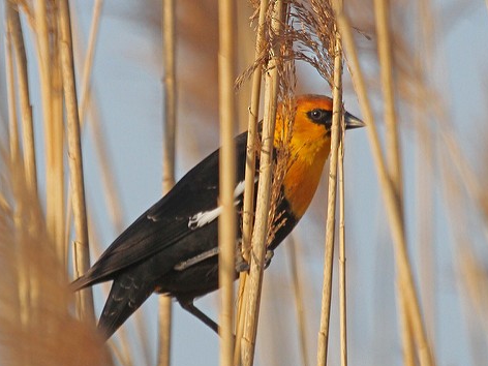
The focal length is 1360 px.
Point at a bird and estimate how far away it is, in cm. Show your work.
Pixel: (194, 222)
Opposite edges: (97, 326), (347, 113)
Apparent size = sqrt((347 - 97)**2 + (326 - 113)**2) = 328 px
Actual size ~ 24.0 cm
Depth = focal length * actual size / apparent size = 1360 * 24.0 / 328 = 99.5 cm
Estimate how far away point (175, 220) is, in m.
0.991
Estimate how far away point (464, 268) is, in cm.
95.1
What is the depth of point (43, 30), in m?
0.811
